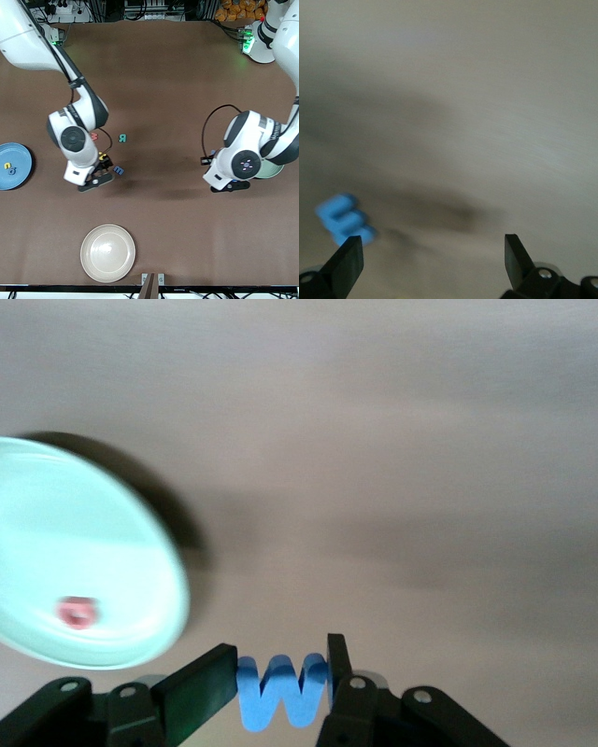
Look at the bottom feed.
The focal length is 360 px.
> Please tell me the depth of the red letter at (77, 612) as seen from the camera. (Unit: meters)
0.305 meters
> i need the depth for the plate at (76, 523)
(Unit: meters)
0.269 meters
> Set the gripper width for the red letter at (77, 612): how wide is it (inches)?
1.4 inches
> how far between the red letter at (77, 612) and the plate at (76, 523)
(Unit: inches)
3.4 inches
